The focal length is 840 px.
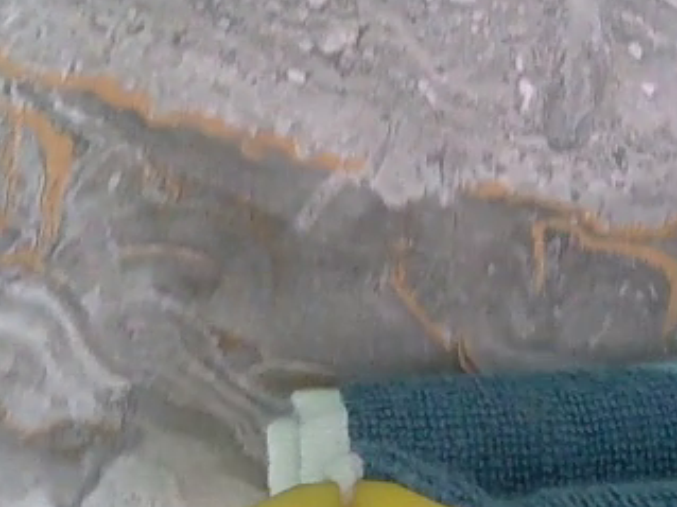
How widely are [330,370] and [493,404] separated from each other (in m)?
0.026

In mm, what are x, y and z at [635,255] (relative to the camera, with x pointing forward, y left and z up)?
(143, -51, 0)

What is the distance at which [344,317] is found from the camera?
0.136m

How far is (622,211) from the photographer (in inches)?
5.60

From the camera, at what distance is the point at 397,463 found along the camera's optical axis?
119 millimetres

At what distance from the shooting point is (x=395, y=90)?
0.136 m

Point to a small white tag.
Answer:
[317, 440]

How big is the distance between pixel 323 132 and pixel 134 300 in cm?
4.0

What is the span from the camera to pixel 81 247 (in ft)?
0.426

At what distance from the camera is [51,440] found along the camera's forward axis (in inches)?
5.11

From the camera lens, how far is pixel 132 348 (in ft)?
0.431

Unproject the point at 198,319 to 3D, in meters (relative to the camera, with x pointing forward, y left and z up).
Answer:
(0.133, 0.022, -0.010)

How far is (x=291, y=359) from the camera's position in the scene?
0.135 metres

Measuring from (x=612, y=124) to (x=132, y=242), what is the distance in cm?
8.3

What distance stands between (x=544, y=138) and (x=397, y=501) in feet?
0.249
